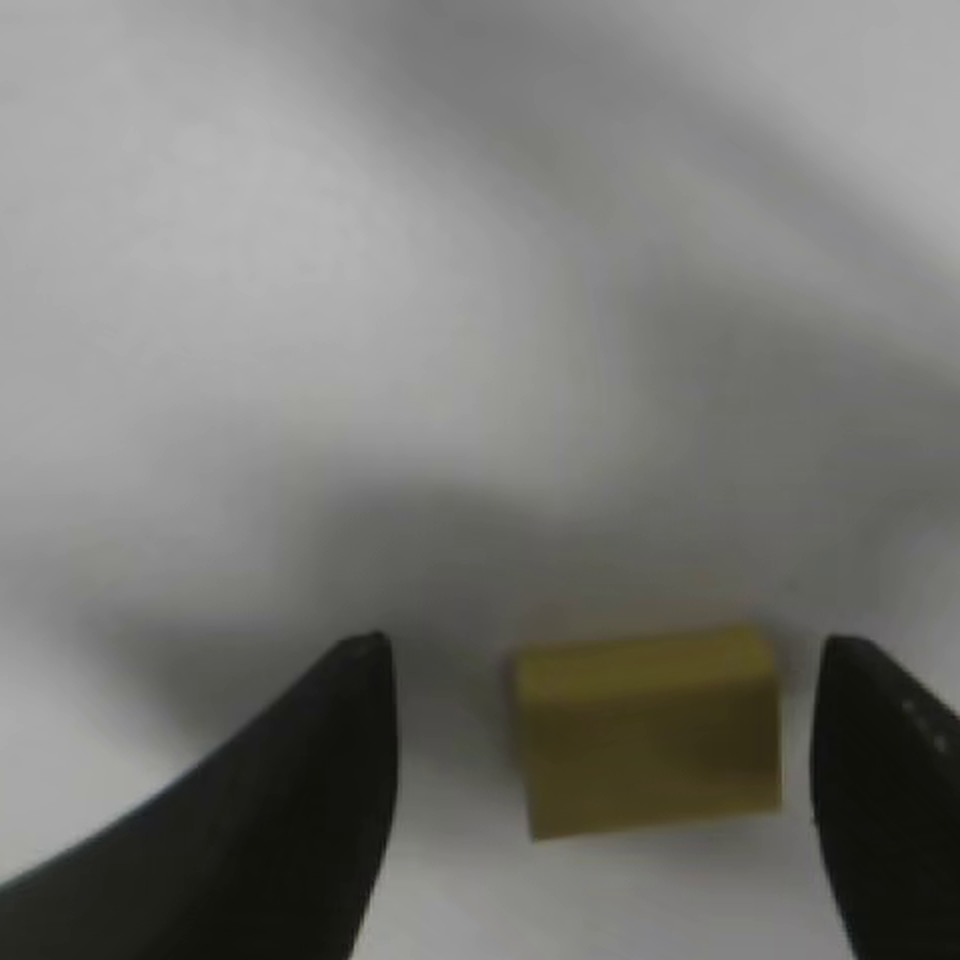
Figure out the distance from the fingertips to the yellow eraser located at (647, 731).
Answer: 0.6 cm
